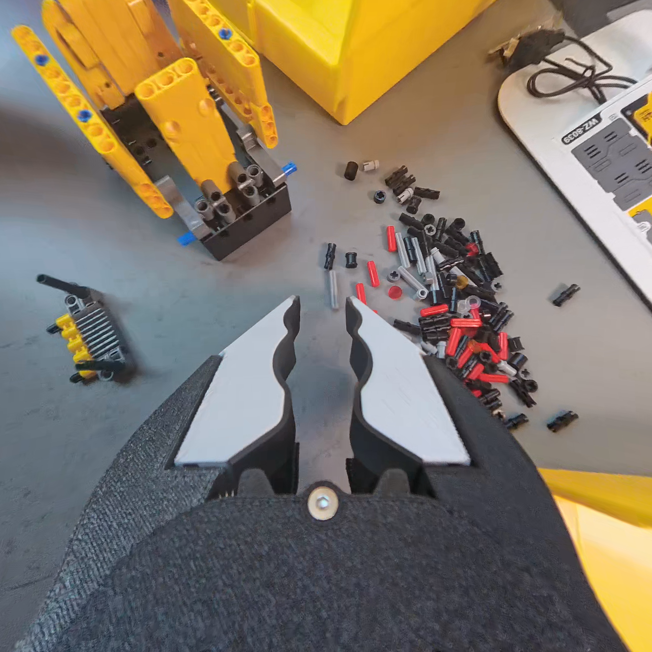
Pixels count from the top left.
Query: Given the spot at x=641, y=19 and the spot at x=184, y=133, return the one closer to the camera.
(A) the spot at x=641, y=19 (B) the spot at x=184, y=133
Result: (B)
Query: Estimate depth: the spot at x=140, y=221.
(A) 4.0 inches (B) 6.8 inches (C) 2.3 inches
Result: (B)
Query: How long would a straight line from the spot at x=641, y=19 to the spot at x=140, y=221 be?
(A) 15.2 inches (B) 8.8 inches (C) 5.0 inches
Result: (A)
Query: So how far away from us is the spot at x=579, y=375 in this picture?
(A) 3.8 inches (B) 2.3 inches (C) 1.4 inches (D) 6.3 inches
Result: (D)
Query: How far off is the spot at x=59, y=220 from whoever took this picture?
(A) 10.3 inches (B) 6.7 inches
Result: (B)
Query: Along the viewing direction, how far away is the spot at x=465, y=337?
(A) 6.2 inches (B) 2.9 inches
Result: (A)
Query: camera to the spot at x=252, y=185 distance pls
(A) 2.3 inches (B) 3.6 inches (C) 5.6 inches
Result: (C)
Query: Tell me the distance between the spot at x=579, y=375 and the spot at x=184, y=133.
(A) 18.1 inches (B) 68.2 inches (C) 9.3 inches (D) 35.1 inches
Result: (C)
